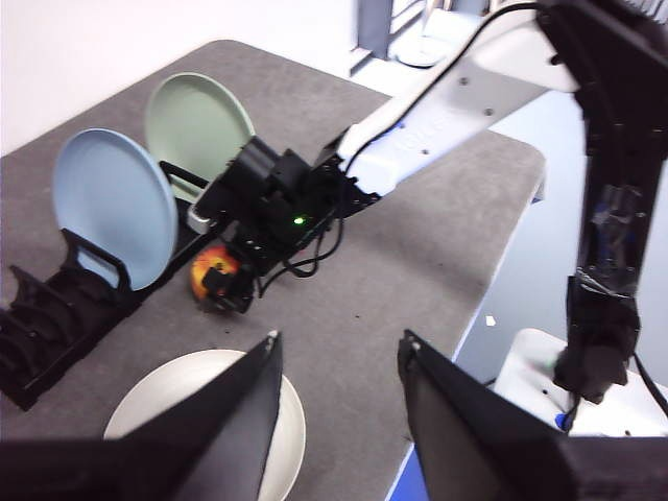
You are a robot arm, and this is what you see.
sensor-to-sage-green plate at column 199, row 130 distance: 27.2 inches
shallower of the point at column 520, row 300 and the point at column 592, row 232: the point at column 592, row 232
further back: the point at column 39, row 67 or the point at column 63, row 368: the point at column 39, row 67
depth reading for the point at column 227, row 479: 3.4 inches
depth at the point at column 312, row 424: 20.8 inches
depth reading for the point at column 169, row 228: 22.2 inches
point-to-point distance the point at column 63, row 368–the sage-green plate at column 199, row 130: 14.2 inches
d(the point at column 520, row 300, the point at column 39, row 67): 58.5 inches
